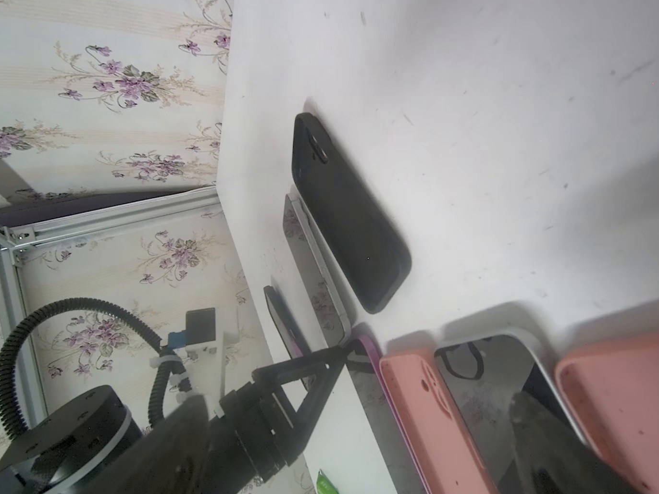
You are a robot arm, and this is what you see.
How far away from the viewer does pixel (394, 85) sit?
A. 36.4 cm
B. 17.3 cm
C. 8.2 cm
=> B
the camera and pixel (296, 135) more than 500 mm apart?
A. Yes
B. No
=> B
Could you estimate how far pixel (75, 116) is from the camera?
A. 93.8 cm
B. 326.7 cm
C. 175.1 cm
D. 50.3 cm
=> D
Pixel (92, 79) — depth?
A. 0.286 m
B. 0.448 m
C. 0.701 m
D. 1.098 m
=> B
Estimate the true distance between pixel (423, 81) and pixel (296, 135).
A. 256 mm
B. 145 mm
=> B
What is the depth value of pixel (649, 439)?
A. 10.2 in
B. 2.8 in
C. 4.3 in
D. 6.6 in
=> C
